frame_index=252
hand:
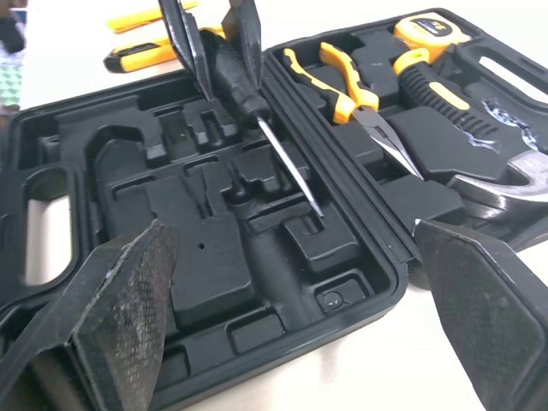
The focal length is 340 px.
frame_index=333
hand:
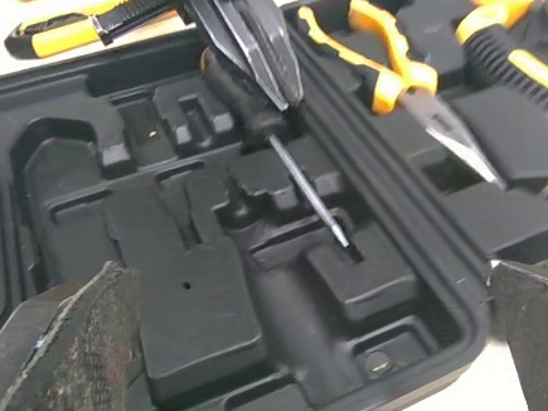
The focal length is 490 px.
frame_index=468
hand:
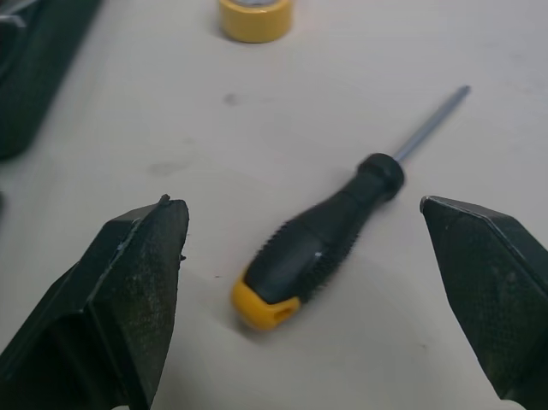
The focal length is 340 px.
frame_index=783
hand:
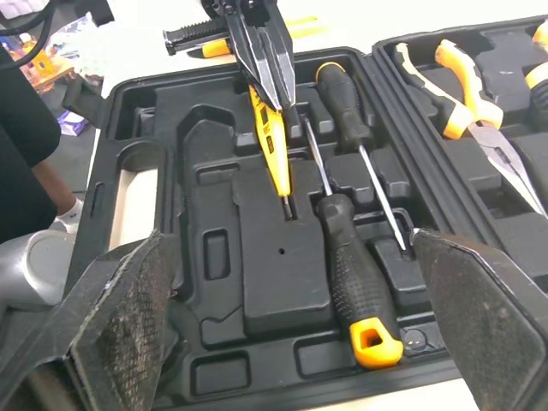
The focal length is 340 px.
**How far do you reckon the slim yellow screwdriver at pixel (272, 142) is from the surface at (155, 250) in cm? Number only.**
13.3

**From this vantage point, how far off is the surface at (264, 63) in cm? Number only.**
21.0

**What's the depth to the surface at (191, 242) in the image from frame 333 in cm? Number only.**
19.1

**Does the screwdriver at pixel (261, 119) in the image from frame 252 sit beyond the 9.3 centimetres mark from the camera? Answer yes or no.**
Yes

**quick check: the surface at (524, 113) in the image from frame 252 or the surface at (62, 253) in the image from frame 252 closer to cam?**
surface at (62, 253) in the image from frame 252

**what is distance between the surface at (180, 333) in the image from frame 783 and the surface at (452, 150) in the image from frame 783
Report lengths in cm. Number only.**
17.3

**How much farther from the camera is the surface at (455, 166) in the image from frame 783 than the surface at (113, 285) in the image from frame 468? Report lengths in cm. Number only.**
11.9

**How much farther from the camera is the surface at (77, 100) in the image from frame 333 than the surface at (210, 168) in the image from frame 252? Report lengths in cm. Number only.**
4.4

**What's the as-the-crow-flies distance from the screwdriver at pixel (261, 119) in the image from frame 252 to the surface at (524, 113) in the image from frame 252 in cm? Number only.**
17.7

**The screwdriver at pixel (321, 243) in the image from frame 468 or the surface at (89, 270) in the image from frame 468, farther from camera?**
screwdriver at pixel (321, 243) in the image from frame 468

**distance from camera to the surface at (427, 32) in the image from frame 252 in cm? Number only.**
28.4

